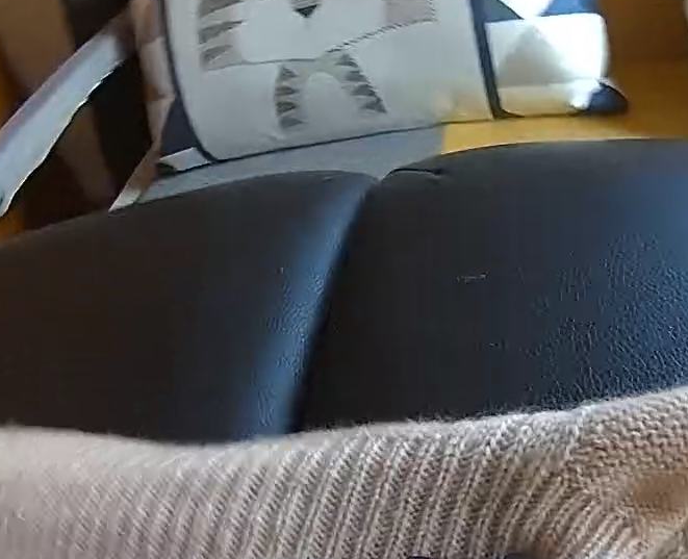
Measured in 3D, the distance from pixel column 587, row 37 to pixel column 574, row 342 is 49.2 cm.
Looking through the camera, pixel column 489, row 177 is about 24.7 cm away.
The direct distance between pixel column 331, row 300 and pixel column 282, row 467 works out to 10.9 cm.
